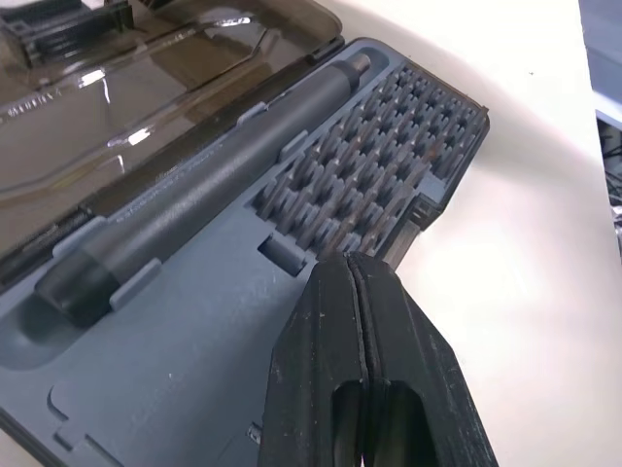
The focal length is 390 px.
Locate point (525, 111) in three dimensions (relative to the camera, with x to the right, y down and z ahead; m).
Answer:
(0.124, -0.072, 0.219)

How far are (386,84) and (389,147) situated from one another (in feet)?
0.120

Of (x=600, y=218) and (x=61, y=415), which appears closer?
(x=61, y=415)

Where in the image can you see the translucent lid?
[58, 108]

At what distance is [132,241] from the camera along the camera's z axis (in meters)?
0.102

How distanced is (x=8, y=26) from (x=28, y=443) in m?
0.146

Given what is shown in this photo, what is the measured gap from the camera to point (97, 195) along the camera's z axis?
11.7 centimetres

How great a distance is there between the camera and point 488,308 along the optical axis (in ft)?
0.453

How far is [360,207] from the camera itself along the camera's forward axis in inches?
5.19

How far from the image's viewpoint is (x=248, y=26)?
181mm

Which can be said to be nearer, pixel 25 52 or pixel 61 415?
pixel 61 415

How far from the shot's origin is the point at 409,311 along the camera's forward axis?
68 millimetres

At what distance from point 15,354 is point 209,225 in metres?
0.057

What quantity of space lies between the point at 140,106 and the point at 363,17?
152 mm

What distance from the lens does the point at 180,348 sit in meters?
0.093

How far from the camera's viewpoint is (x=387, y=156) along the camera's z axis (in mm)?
150

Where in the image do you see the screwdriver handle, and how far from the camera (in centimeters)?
(186, 190), 11.4 centimeters

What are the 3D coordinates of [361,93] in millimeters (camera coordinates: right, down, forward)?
(21, -61, 164)

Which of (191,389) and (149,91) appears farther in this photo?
(149,91)
